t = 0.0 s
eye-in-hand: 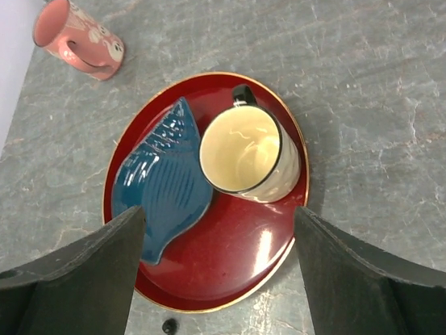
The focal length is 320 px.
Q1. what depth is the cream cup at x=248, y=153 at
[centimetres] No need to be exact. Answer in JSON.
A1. {"result_cm": 36}

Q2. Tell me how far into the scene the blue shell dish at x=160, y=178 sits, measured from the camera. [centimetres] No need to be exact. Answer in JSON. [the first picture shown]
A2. {"result_cm": 42}

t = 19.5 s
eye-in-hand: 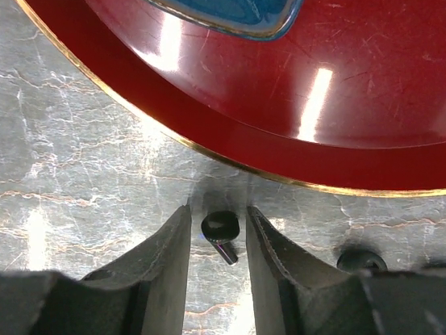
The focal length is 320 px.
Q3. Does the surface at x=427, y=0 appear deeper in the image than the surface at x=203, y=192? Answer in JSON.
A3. {"result": false}

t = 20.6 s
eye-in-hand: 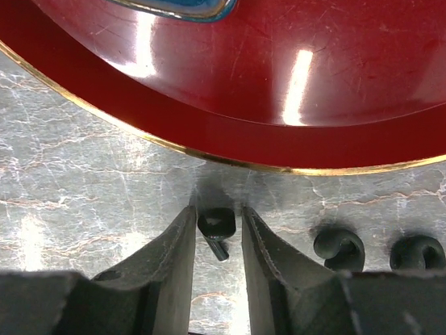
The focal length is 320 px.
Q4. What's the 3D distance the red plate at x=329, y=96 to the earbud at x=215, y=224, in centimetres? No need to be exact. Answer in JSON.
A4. {"result_cm": 7}

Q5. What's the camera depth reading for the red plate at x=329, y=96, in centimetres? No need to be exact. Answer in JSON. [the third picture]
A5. {"result_cm": 12}

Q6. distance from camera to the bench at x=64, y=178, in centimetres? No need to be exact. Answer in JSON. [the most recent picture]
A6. {"result_cm": 15}

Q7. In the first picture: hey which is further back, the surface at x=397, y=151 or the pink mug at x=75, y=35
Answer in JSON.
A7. {"result": "pink mug at x=75, y=35"}

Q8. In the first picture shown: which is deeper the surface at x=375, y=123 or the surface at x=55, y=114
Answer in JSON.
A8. {"result": "surface at x=55, y=114"}

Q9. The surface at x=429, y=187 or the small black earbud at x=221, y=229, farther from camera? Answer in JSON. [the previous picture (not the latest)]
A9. {"result": "small black earbud at x=221, y=229"}

